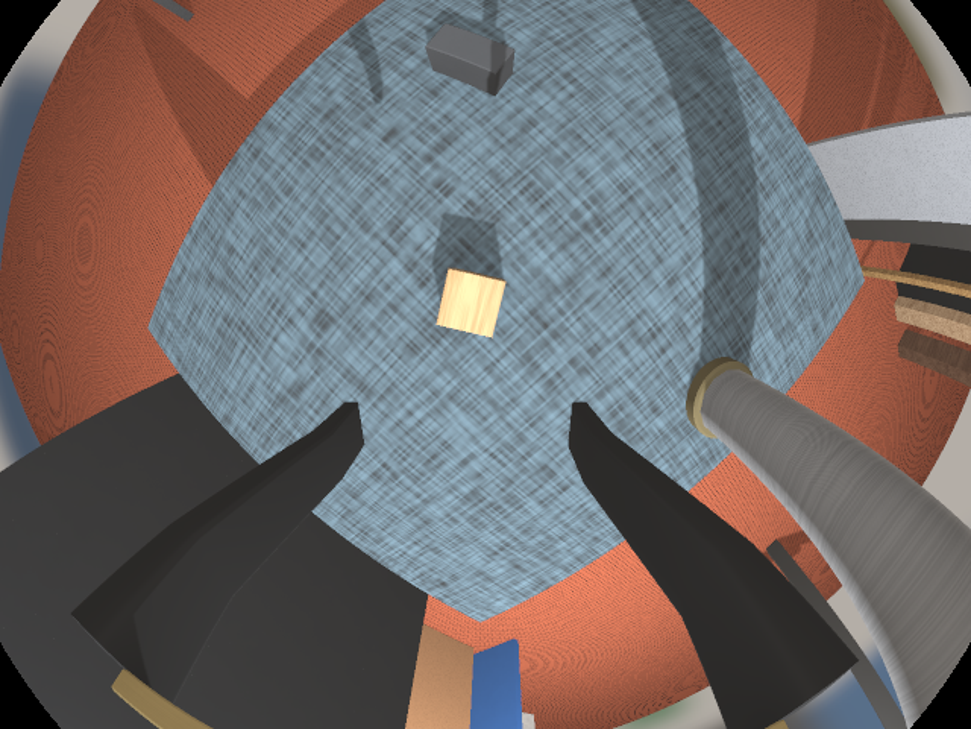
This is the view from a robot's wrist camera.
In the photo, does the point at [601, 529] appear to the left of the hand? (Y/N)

N

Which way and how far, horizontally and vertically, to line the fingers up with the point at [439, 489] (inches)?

The offset is 1.7 inches to the left and 6.9 inches down.

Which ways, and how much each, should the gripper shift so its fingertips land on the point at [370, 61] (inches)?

4.2 inches to the left, 11.1 inches up and 7.6 inches forward, relative to the hand.

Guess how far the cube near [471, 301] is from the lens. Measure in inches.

The camera is 10.4 inches from the cube near [471, 301].

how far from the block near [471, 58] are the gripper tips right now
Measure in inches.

11.1 inches from the fingertips.

